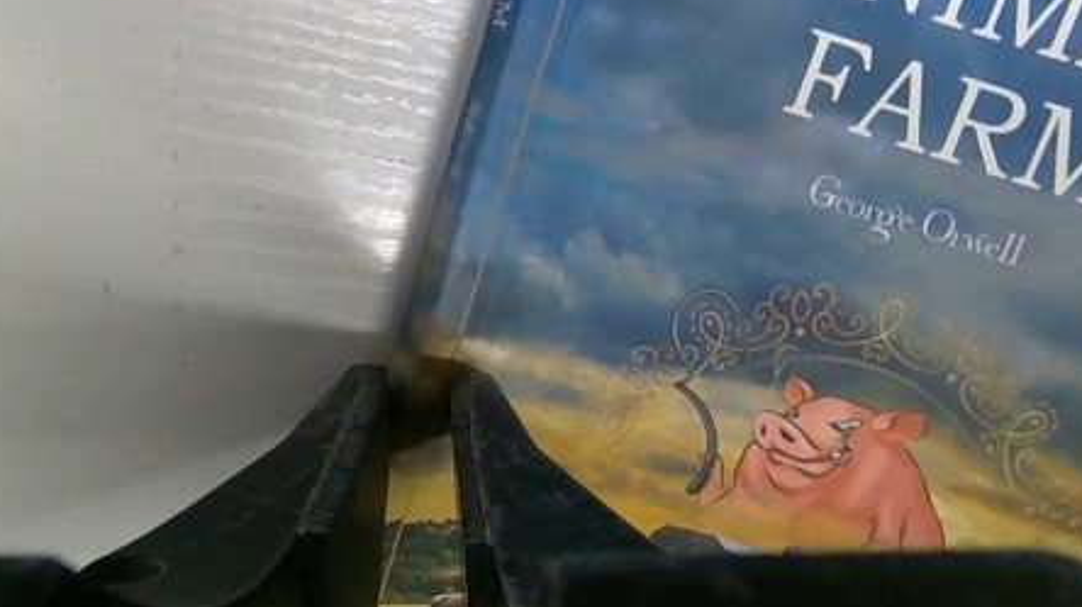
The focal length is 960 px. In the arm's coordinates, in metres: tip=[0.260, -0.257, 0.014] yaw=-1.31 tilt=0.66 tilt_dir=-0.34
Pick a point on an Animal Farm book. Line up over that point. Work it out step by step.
Animal Farm book: pixel (827, 242)
Where the gripper would land: (420, 390)
Error right in the picture ≈ 0.060 m
Error up in the picture ≈ 0.021 m
Picture right, in the arm's axes = (cos(yaw), sin(yaw)) = (cos(-1.31), sin(-1.31)) = (0.258, -0.966)
Picture up, in the arm's axes = (-sin(yaw), cos(yaw)) = (0.966, 0.258)
Move = error right × picture right + error up × picture up = 0.060 × (0.258, -0.966) + 0.021 × (0.966, 0.258) = (0.036, -0.053) m
Target = tip + move = (0.260, -0.257) + (0.036, -0.053) = (0.296, -0.310) m
Distance to move = √(0.036² + (-0.053)²) = 0.064 m
Lined up to begin with (within 0.02 m)? 0.064 ≥ 0.02, so no
